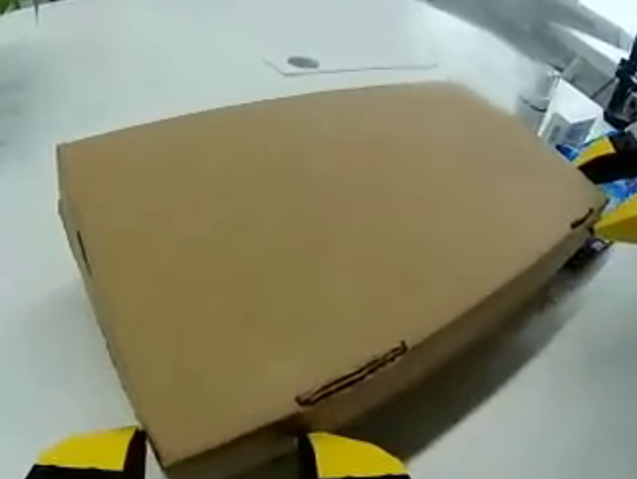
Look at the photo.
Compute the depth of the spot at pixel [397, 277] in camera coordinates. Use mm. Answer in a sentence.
The depth of the spot at pixel [397, 277] is 146 millimetres.
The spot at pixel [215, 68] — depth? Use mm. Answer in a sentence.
The camera is separated from the spot at pixel [215, 68] by 463 millimetres.
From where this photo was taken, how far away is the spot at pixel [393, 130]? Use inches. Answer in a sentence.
The distance between the lens and the spot at pixel [393, 130] is 8.6 inches.
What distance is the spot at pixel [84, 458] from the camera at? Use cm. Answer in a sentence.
The spot at pixel [84, 458] lies at roughly 7.7 centimetres from the camera.
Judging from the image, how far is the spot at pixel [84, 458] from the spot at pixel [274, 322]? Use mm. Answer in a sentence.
The distance of the spot at pixel [84, 458] from the spot at pixel [274, 322] is about 67 millimetres.
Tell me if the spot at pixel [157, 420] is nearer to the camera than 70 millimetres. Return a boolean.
False
